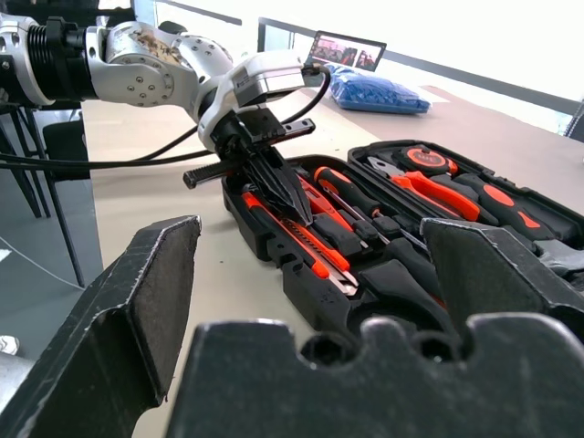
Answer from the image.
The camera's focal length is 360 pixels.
In camera coordinates, the spot at pixel <229, 127> has a depth of 0.283 meters.
The camera's distance to the spot at pixel <488, 184> comes out to 0.373 meters.
From where the picture was taken, the spot at pixel <297, 172> is about 0.353 meters away.
Looking through the camera, the spot at pixel <203, 354> is about 0.048 meters away.
